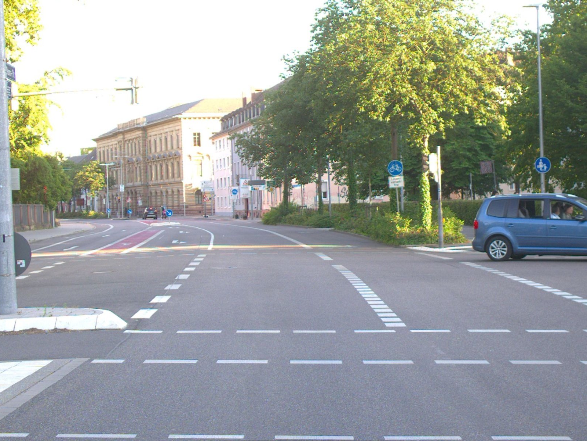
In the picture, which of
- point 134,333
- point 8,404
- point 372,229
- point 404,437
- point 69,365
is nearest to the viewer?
point 404,437

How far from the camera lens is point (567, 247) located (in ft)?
97.8

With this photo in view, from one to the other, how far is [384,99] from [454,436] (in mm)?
33007

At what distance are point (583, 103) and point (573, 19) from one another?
1031 cm

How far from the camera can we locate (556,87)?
47.6 metres

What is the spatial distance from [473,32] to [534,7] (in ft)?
14.3

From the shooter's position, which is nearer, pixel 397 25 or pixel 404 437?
pixel 404 437

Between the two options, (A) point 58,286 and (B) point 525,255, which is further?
(B) point 525,255

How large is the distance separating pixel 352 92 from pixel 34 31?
37.2ft

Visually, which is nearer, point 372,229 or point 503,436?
point 503,436

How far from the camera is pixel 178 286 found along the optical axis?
23.7 metres

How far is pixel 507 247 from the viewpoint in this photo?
1201 inches

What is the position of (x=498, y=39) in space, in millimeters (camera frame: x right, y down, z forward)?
(6941, -6080, 42613)

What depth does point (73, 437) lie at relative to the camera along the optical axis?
27.2 feet

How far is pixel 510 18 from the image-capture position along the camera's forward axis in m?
41.3

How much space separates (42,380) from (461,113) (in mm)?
36930

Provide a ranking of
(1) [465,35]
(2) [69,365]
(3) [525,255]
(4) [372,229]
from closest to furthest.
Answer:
(2) [69,365] < (3) [525,255] < (1) [465,35] < (4) [372,229]

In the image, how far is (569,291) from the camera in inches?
849

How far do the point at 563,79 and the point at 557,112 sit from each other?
435cm

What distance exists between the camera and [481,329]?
1558 centimetres

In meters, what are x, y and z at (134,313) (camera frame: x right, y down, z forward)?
(-2.27, 1.31, 17.97)

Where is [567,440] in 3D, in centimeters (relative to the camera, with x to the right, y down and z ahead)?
(180, 143, 825)

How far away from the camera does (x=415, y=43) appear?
134 ft
